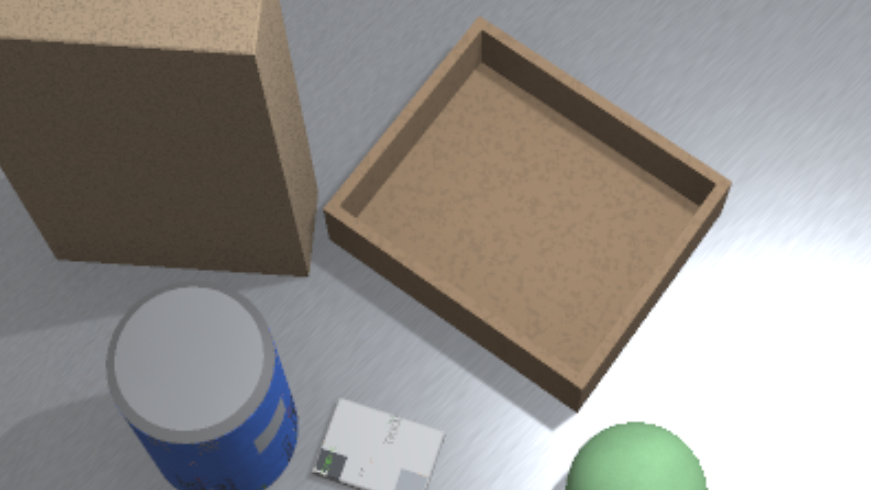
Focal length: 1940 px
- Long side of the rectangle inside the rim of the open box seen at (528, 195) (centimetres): 13.1 cm
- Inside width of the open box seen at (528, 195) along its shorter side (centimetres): 10.9 cm
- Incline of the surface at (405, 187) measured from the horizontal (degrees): 0°
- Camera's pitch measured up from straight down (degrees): 19°
